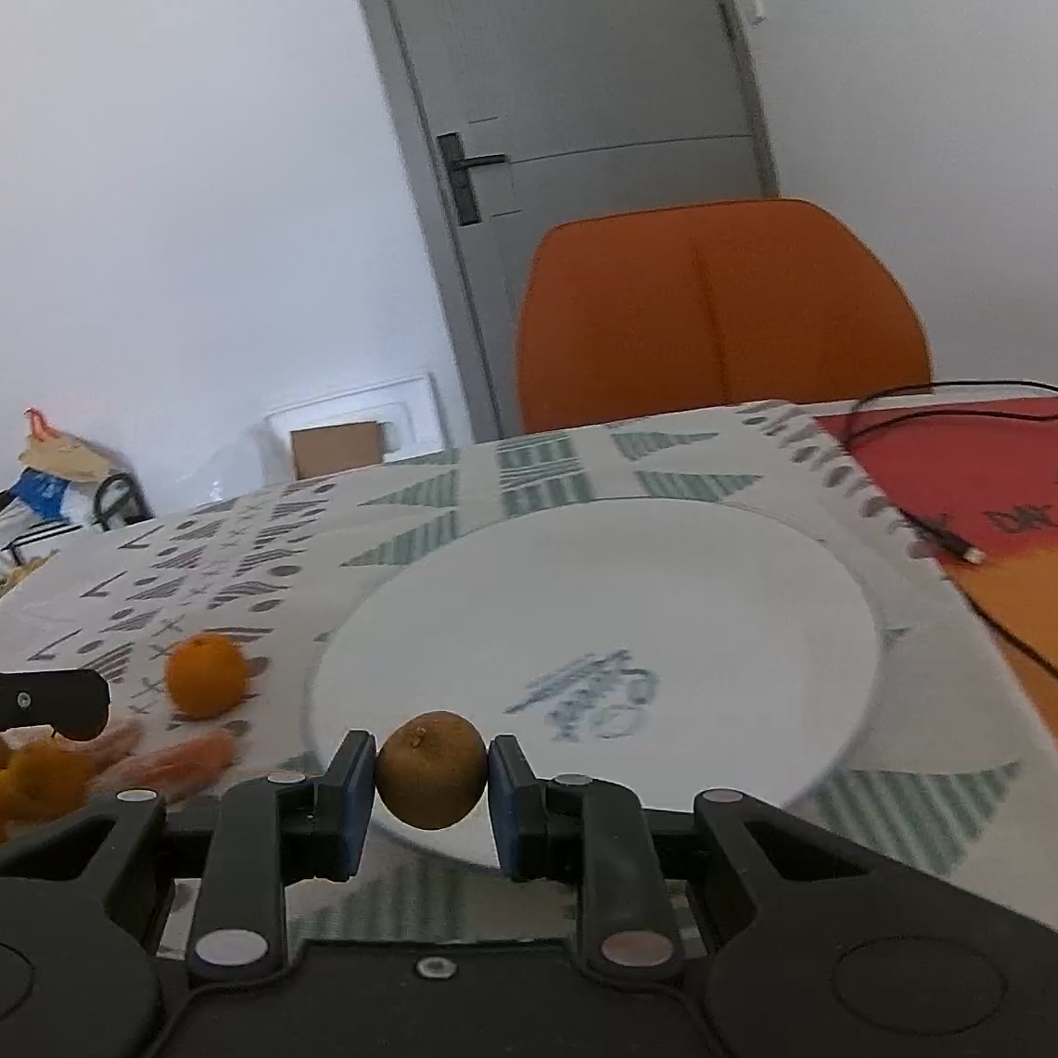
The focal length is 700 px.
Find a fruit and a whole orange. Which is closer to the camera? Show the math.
Fruit: at (428, 763), depth ≈ 12.4 cm
Whole orange: at (208, 675), depth ≈ 31.2 cm
Compare the depths: 12.4 < 31.2
Answer: fruit
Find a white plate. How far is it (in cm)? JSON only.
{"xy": [671, 650], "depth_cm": 27.0}
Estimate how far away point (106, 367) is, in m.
1.783
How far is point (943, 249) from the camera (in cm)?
79.0
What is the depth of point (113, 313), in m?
1.702
